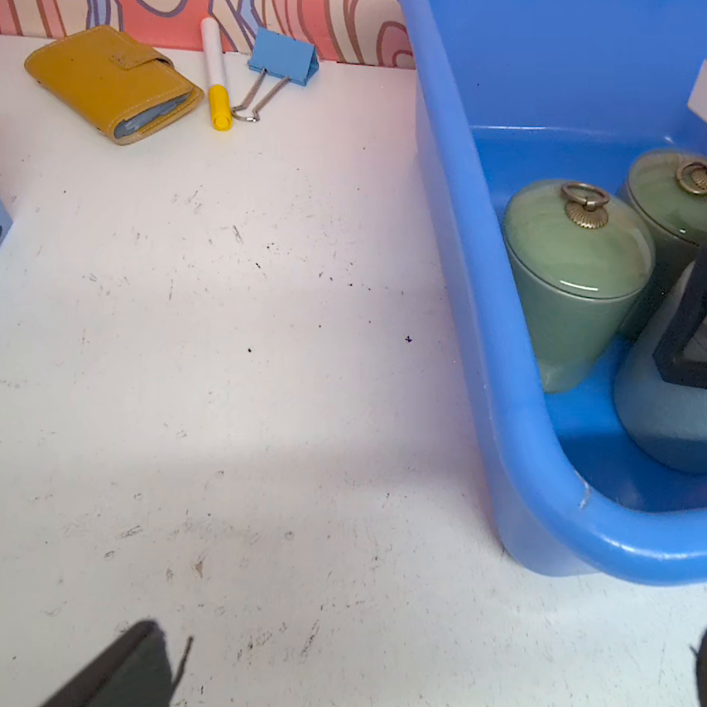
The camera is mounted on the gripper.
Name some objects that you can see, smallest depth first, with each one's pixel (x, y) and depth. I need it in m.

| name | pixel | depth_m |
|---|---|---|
| yellow wallet | [129, 91] | 0.397 |
| yellow white marker | [218, 103] | 0.416 |
| blue binder clip | [291, 60] | 0.463 |

